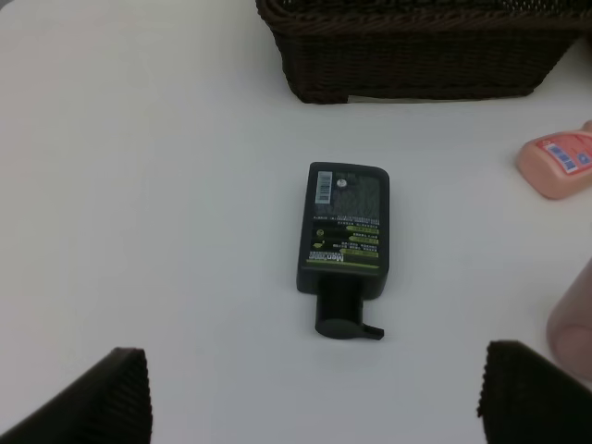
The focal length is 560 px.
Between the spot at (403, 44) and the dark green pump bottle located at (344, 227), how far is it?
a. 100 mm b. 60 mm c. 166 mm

c. 166 mm

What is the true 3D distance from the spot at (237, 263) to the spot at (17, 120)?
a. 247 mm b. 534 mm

a. 247 mm

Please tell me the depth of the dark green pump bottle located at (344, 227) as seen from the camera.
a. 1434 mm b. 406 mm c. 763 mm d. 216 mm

b. 406 mm

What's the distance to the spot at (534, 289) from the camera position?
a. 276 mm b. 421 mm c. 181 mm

b. 421 mm

